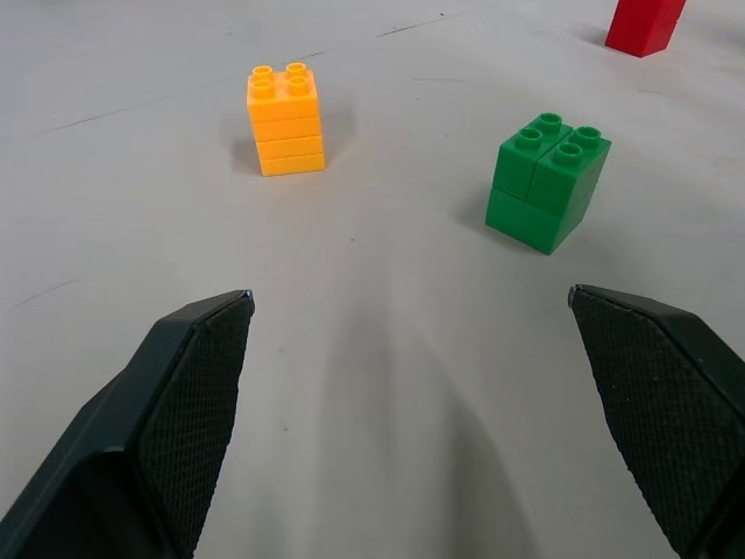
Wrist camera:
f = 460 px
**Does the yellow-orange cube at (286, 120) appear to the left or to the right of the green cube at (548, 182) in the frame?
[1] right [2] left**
2

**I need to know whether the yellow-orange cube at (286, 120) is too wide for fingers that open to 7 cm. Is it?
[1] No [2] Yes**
1

